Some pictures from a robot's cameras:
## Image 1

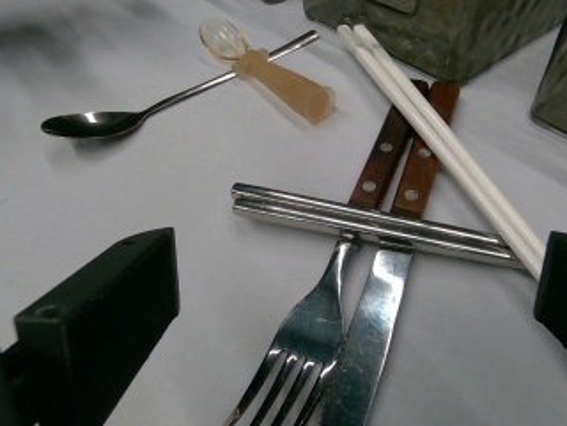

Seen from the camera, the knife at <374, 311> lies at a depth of 13 centimeters.
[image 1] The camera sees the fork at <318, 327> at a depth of 14 centimeters.
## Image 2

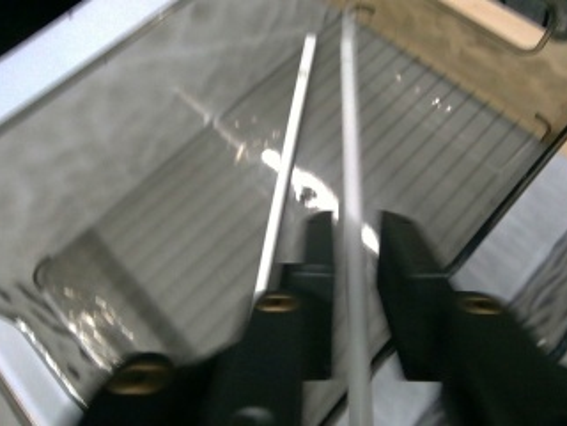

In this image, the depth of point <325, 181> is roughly 21 centimeters.
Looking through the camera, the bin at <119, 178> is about 21 centimeters away.
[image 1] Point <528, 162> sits 17 centimeters from the camera.
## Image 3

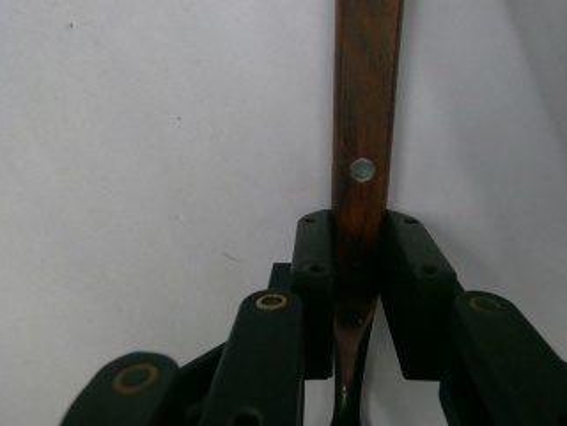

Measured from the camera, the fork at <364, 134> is 8 centimeters away.
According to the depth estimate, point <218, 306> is 12 centimeters from the camera.
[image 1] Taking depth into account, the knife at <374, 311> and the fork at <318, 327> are 2 centimeters apart.
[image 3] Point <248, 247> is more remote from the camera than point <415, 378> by 4 centimeters.
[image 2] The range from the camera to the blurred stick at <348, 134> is 21 centimeters.
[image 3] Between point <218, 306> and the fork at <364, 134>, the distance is 7 centimeters.
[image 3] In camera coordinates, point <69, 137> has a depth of 11 centimeters.
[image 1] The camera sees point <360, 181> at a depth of 17 centimeters.
